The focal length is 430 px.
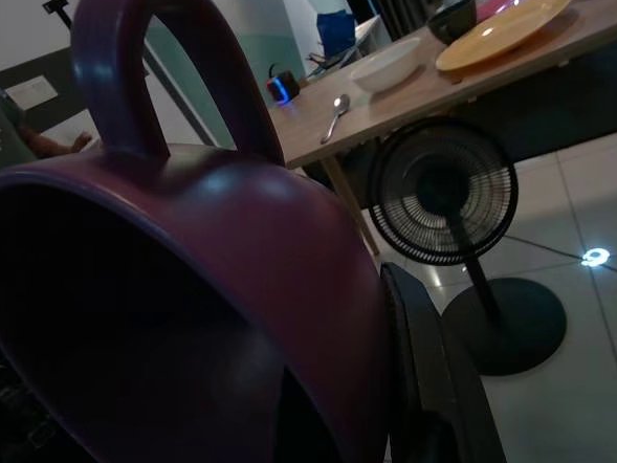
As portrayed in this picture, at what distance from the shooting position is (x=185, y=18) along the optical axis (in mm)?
80

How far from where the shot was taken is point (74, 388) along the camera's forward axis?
0.320ft

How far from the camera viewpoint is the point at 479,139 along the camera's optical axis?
827 millimetres

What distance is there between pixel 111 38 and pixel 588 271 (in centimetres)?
124.8

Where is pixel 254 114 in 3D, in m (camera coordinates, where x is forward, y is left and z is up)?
(0.101, 0.013, 0.028)

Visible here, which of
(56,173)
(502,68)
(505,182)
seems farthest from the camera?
(505,182)

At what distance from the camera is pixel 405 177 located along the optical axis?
92.8cm

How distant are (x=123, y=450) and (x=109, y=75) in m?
0.08

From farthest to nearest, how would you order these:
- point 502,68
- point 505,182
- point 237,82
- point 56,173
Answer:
point 505,182, point 502,68, point 237,82, point 56,173

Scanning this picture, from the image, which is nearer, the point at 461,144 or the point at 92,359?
the point at 92,359

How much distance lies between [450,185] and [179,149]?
0.87 m

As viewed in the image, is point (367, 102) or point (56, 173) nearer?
point (56, 173)

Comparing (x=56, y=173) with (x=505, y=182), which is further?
(x=505, y=182)

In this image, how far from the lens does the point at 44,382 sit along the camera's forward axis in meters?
0.09

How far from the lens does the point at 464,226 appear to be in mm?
887

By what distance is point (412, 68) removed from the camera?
2.528 ft

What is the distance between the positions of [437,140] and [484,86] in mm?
272

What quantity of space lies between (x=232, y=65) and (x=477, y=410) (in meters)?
0.08

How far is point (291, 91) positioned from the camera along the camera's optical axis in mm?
1241

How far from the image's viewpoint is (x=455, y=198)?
885 mm

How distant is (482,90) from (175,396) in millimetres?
621

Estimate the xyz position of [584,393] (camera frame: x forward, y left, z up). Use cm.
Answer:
(86.2, -56.1, -32.9)

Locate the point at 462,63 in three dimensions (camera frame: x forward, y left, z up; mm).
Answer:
(669, -246, 269)
